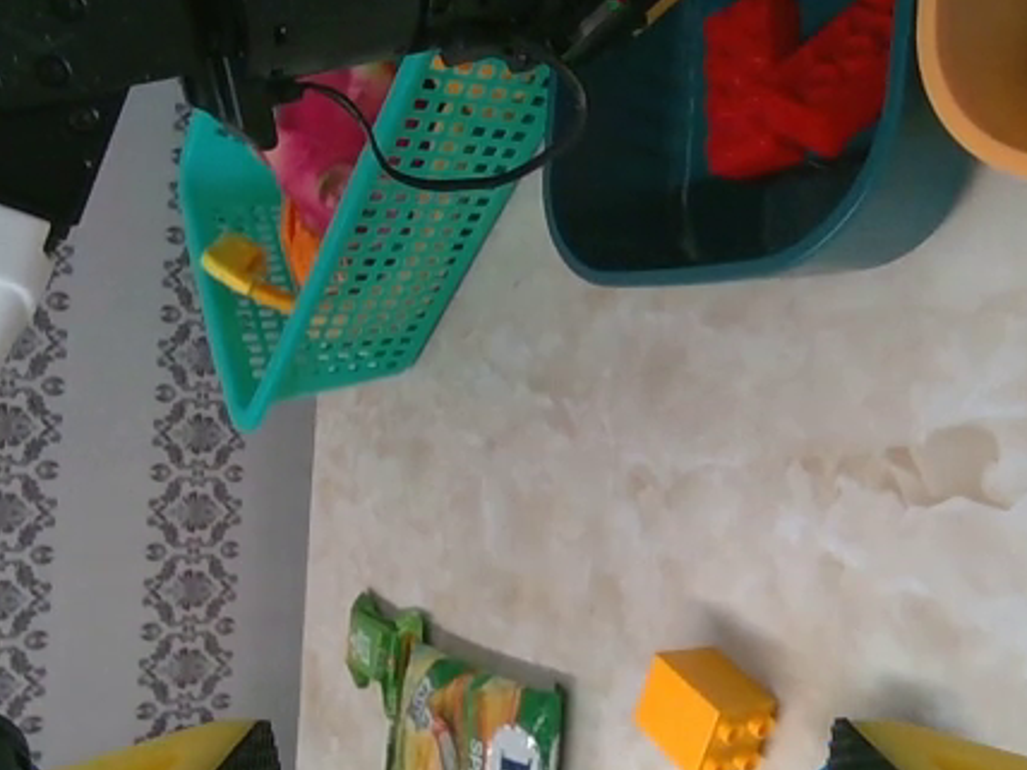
Q1. Suppose the arm on whichever side of the frame is closer handles the yellow brick located at (706, 713). Is that the right-side arm?
A1. Yes.

Q2. With col = 1 - int(2 * x / width), which index would the yellow brick located at (706, 713) get, column 0 or column 1?
A2. Column 0.

